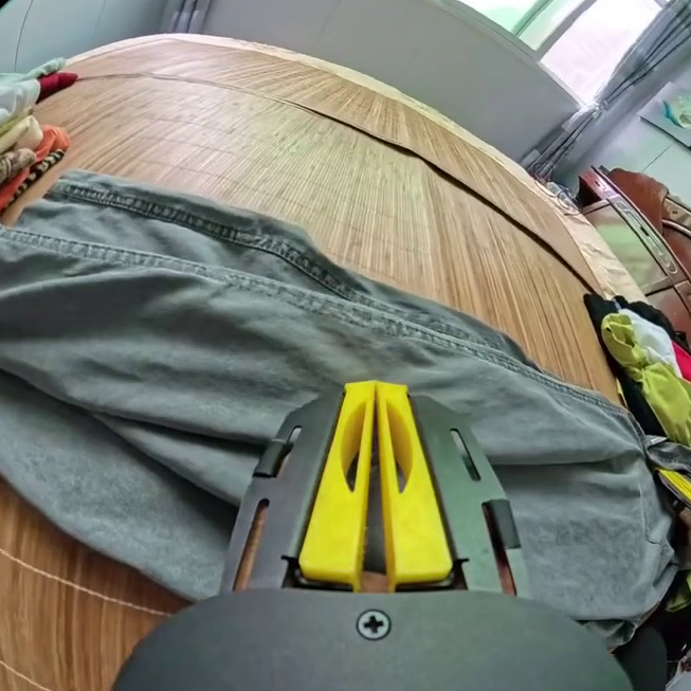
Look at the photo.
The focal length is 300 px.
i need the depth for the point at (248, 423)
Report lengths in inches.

It's about 6.3 inches away.

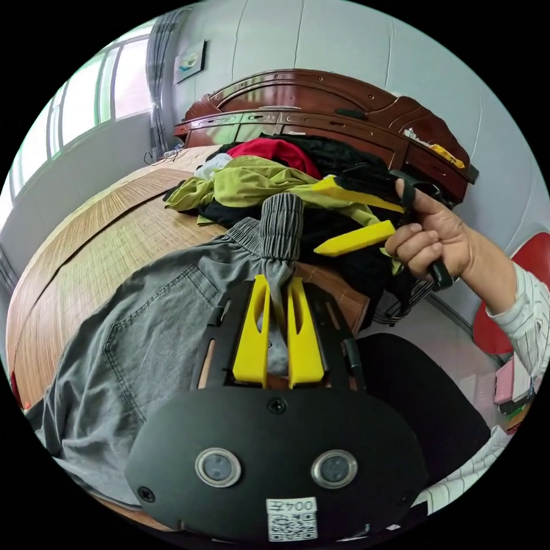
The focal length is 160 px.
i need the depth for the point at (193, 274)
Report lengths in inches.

It's about 10.5 inches away.

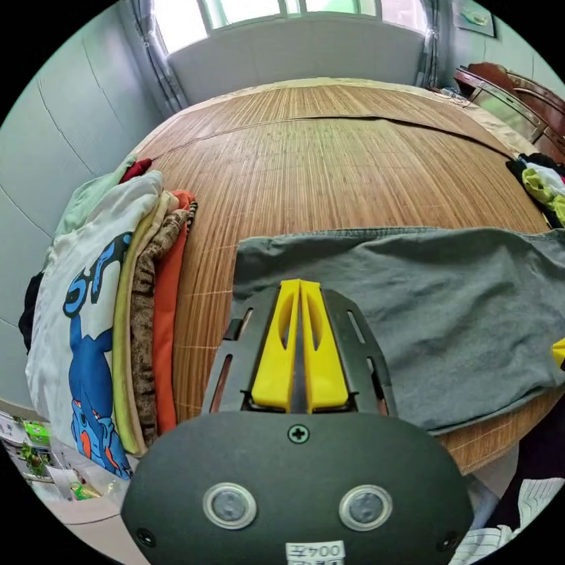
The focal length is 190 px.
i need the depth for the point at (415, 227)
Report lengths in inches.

It's about 9.2 inches away.

